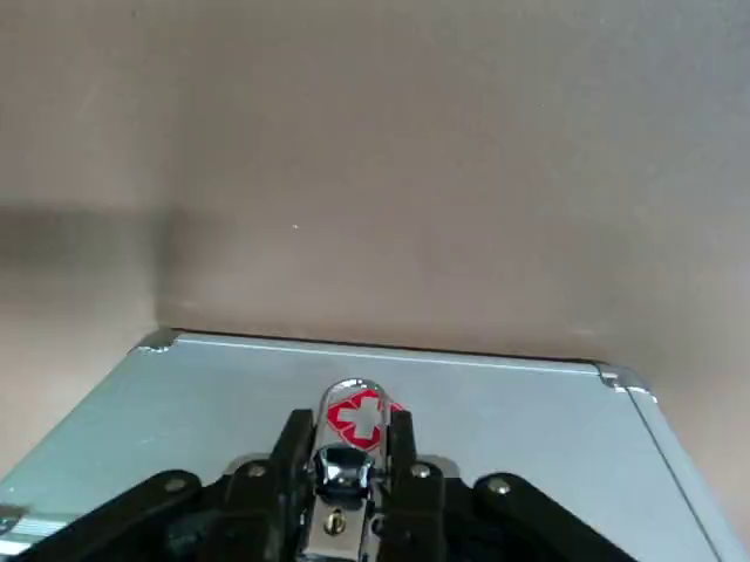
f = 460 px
Estimate the distance from the fingertips to the red-cross latch at [355, 420]. Measure in millimeters.
=> 7 mm
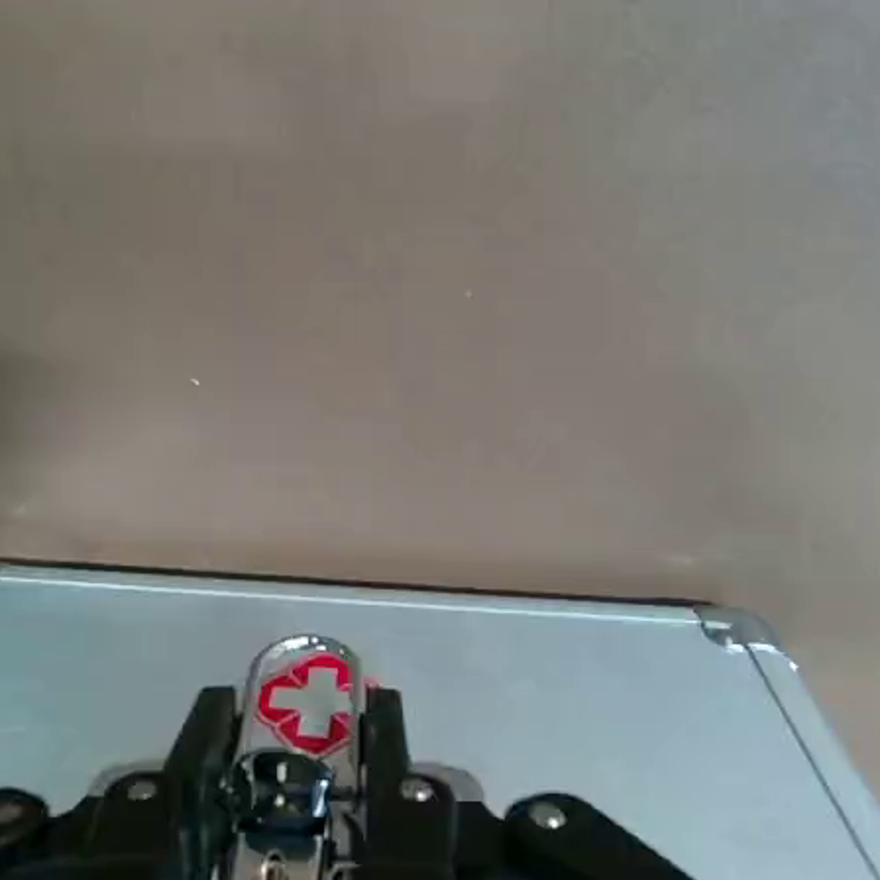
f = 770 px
Estimate the distance from the fingertips to the red-cross latch at [303, 704]. Measure in millimeters.
=> 6 mm
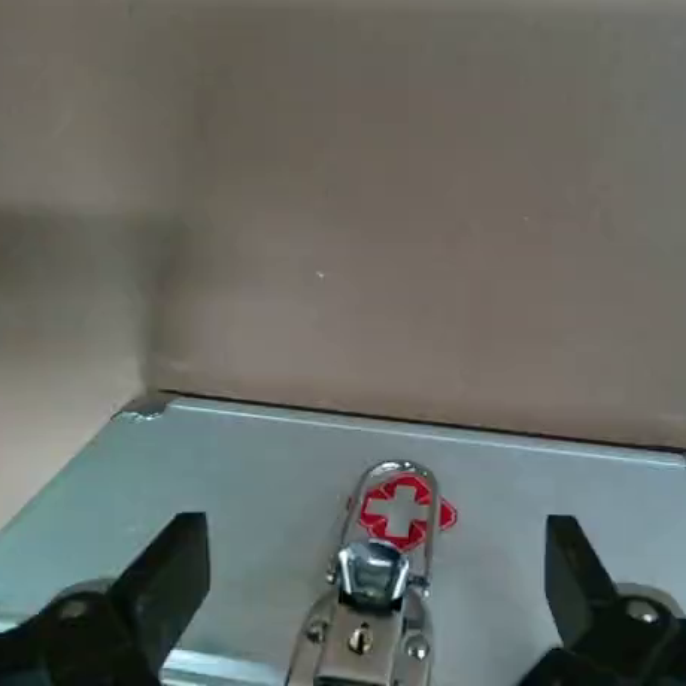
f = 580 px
Estimate the distance from the fingertips to the latch at [378, 573]. Measure in millimeters.
=> 13 mm
